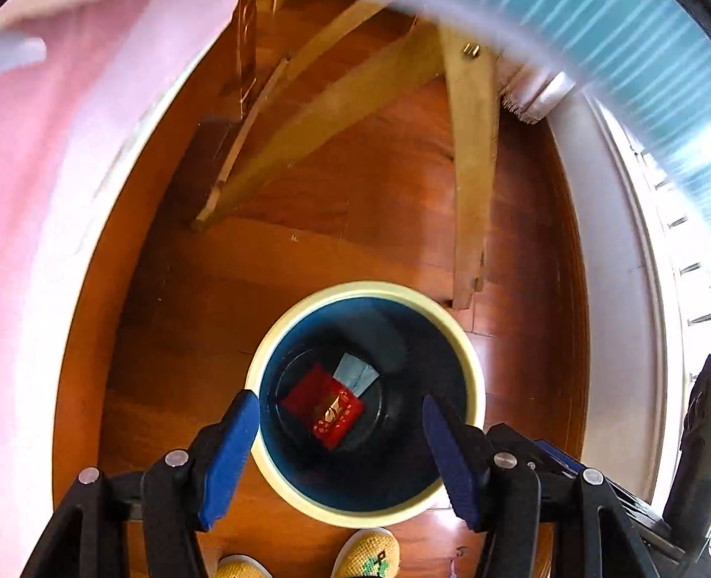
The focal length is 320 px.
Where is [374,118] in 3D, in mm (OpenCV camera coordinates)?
(54, -440, 742)

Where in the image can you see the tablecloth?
(651, 41)

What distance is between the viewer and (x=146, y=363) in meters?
0.444

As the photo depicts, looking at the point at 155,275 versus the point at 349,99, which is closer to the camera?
the point at 349,99

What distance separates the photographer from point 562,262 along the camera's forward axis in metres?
0.752

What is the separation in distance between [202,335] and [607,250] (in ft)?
2.914

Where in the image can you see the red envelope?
[326,406]

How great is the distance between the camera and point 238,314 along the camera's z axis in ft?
1.688

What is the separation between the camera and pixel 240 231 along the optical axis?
1.833 ft

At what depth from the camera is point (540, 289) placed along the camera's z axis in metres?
0.721

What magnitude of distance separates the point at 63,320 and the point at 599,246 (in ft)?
3.197

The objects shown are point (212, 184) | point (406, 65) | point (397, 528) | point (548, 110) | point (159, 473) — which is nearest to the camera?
point (159, 473)

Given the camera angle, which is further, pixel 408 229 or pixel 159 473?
pixel 408 229

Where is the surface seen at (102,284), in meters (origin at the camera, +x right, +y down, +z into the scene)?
(-0.275, -0.012, 0.271)

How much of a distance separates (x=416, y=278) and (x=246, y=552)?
61.1 cm

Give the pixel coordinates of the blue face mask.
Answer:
[355, 373]

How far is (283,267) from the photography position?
0.560 metres

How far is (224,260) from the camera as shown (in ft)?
1.752

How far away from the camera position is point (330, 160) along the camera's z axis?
66.1 cm

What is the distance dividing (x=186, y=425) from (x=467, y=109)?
566mm
